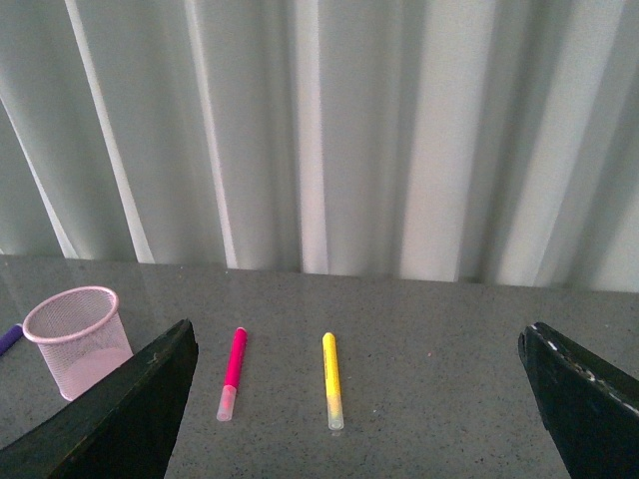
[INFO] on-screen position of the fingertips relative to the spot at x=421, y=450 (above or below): above
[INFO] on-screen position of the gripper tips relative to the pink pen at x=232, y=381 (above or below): above
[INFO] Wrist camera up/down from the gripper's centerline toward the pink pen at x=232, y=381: down
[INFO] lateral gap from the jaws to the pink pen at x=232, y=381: left 0.108 metres
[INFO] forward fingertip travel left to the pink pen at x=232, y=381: 0.234 metres
